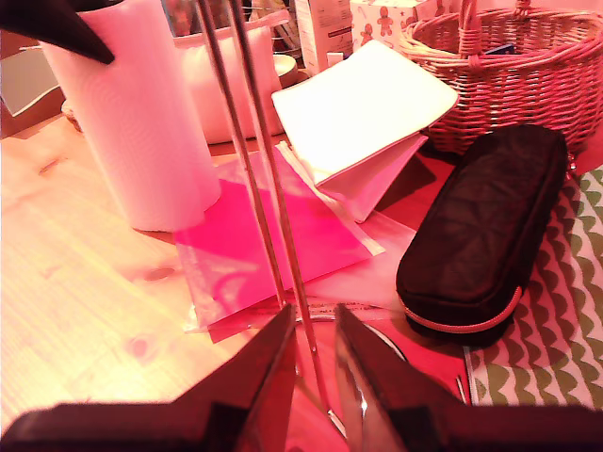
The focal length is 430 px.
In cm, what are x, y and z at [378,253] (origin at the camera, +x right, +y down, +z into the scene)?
(6.3, 2.3, 38.1)

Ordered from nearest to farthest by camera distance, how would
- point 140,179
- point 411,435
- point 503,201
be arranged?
1. point 411,435
2. point 503,201
3. point 140,179

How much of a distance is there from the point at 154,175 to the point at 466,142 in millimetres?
315

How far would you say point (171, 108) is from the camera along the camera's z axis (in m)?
0.374

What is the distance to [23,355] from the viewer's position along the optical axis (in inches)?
13.85

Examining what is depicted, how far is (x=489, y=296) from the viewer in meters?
0.263

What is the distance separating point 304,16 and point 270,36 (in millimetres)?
161

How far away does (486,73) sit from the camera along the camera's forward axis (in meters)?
0.396

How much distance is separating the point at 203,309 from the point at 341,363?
0.259m

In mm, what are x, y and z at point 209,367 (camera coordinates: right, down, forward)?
(-73, 104, 318)

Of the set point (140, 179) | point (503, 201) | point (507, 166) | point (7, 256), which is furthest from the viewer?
point (7, 256)

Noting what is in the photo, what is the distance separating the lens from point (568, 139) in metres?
0.429

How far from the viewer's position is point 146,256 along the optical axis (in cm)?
43.0

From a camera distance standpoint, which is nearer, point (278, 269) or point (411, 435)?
point (411, 435)

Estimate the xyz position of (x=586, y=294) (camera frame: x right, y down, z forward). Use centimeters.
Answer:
(19.2, 4.5, 29.5)

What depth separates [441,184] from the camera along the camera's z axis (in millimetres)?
452

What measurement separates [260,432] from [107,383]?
0.937 ft

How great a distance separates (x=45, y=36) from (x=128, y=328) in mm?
236

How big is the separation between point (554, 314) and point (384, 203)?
0.189 m

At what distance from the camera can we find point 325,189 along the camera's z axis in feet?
1.280

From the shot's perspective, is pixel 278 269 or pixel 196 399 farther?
pixel 278 269

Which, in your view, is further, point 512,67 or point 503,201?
point 512,67

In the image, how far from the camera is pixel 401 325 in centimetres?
32.3
